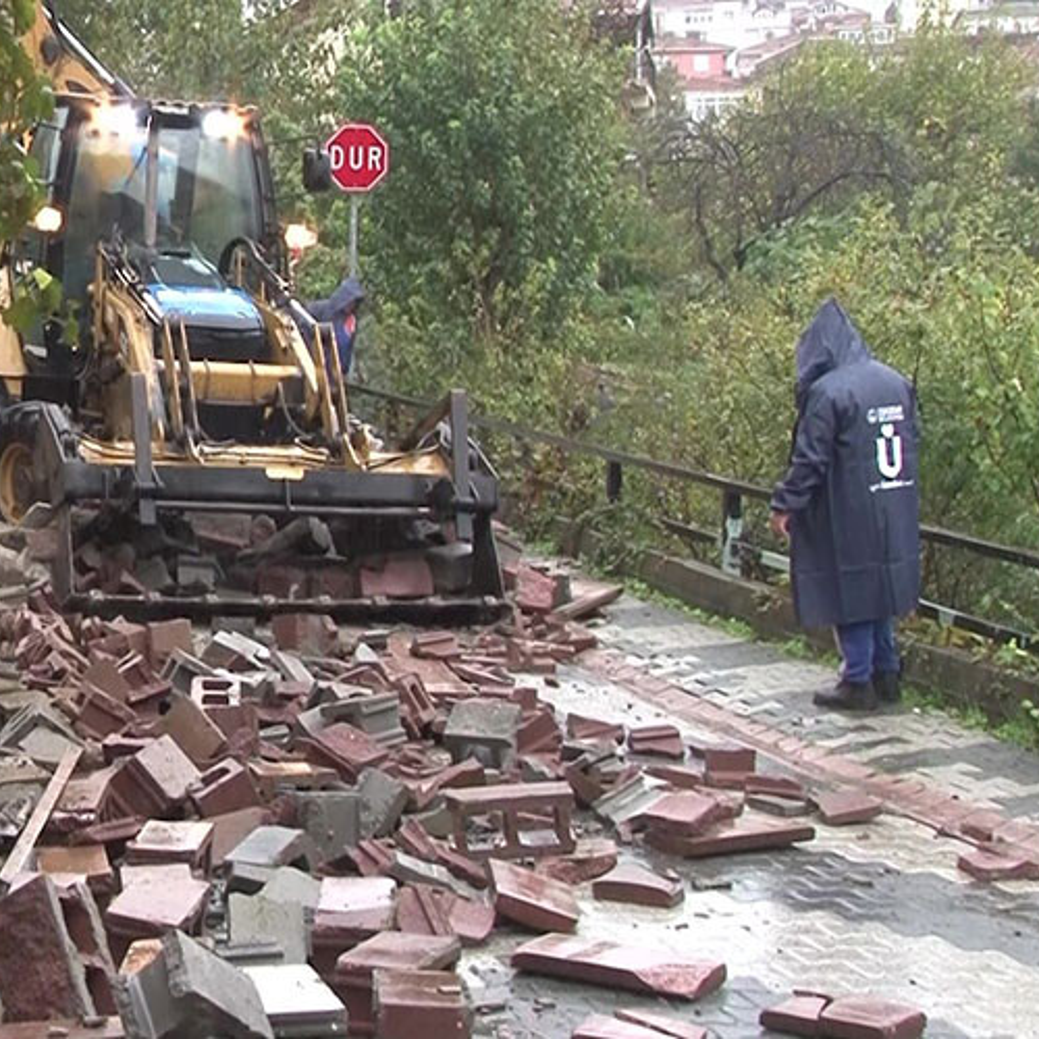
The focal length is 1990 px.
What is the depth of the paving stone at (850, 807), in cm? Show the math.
Edge pixels: (813, 810), (882, 804)
True size ≈ 30.3 cm
Apparent size = √((882 − 813)² + (810 − 804)²) = 69 px
Depth = focal length × true size ÷ apparent size = 1990 × 30.3 ÷ 69 = 873.9 cm
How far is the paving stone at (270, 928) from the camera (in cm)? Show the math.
Edge pixels: (228, 928), (312, 928)
True size ≈ 27.7 cm
Apparent size = 312 − 228 = 84 px
Depth = focal length × true size ÷ apparent size = 1990 × 27.7 ÷ 84 = 656.2 cm
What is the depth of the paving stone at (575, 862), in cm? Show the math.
Edge pixels: (545, 875), (614, 842)
True size ≈ 30.1 cm
Apparent size = √((614 − 545)² + (875 − 842)²) = 76 px
Depth = focal length × true size ÷ apparent size = 1990 × 30.1 ÷ 76 = 788.1 cm
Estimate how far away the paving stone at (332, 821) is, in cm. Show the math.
Edge pixels: (328, 790), (328, 860)
True size ≈ 27.2 cm
Apparent size = 860 − 790 = 70 px
Depth = focal length × true size ÷ apparent size = 1990 × 27.2 ÷ 70 = 773.3 cm
